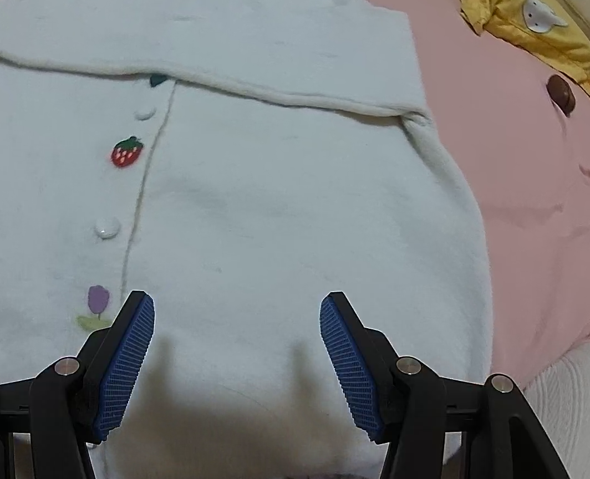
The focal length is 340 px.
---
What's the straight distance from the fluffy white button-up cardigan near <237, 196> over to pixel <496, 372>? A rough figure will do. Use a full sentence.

The estimated distance from pixel <496, 372> to the fluffy white button-up cardigan near <237, 196> is 220 mm.

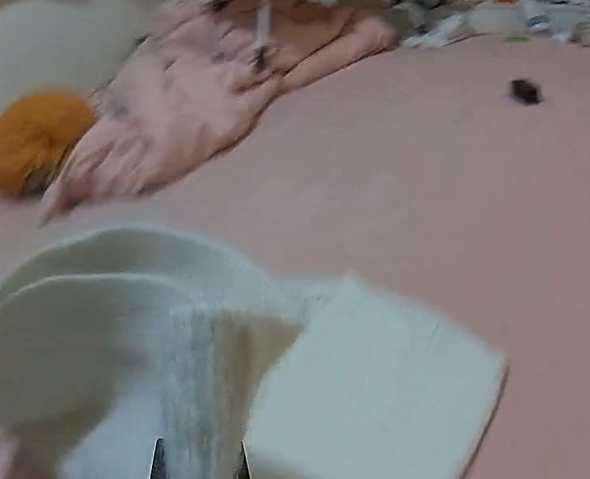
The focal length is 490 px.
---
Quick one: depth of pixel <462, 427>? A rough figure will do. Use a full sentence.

The distance from the camera to pixel <462, 427> is 342 mm.

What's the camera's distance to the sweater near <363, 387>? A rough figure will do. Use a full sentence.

Along the camera's viewing axis, the sweater near <363, 387> is 406 mm out.

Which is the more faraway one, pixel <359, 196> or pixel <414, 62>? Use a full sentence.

Of pixel <359, 196> and pixel <414, 62>, the camera is farther from pixel <414, 62>.

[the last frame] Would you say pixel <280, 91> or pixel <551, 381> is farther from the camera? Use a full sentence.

As for pixel <280, 91> and pixel <551, 381>, the farther away is pixel <280, 91>.

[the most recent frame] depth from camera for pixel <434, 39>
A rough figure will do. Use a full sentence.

The z-distance from the camera to pixel <434, 39> is 1392 mm.

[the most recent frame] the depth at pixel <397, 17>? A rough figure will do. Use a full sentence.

The depth of pixel <397, 17> is 1478 mm.

